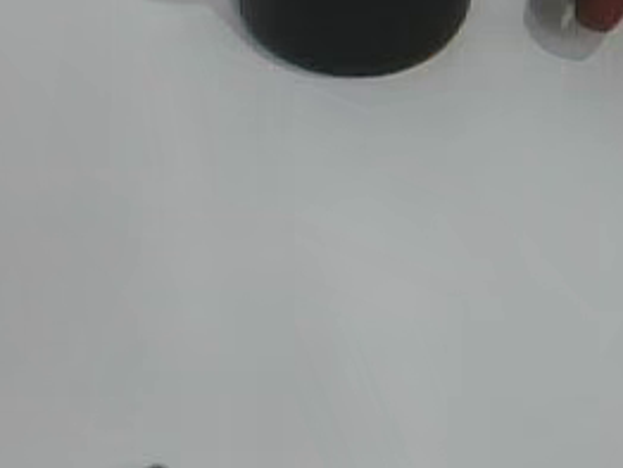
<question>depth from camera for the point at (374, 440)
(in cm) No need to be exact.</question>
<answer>roughly 33cm</answer>
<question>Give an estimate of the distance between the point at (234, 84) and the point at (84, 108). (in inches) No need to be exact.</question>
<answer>roughly 2in</answer>
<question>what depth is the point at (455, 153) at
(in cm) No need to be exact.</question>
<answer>roughly 41cm</answer>
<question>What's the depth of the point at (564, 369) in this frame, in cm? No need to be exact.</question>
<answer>roughly 34cm</answer>
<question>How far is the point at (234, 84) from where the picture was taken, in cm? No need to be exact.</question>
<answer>roughly 43cm</answer>
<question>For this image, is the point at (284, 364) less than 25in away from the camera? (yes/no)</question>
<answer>yes</answer>
